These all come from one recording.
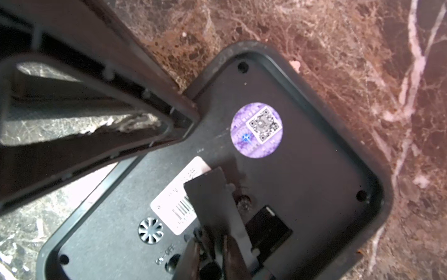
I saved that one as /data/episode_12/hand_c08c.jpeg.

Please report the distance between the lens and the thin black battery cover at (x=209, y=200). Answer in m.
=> Depth: 0.093 meters.
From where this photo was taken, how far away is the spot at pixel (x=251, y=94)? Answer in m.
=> Approximately 0.094 meters.
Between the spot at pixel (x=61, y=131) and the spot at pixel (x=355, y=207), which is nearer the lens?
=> The closer one is the spot at pixel (x=355, y=207).
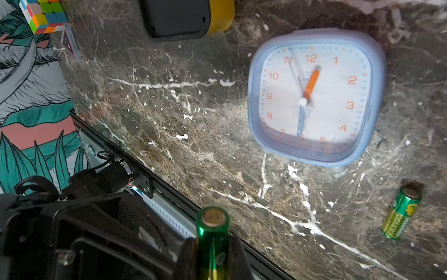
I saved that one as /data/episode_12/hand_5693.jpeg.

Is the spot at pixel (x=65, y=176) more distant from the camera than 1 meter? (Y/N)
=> N.
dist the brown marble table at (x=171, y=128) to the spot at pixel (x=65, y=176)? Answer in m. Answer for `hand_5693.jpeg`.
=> Somewhere around 0.625 meters.
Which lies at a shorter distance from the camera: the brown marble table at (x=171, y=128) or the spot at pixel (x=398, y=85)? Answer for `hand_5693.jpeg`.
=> That would be the spot at pixel (x=398, y=85).
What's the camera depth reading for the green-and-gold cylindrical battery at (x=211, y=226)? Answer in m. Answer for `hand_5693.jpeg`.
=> Estimated at 0.085 meters.
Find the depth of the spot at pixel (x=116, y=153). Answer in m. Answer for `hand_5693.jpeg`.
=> It's about 0.533 meters away.
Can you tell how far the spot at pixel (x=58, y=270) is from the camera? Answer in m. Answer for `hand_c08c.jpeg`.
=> I'd estimate 0.098 meters.
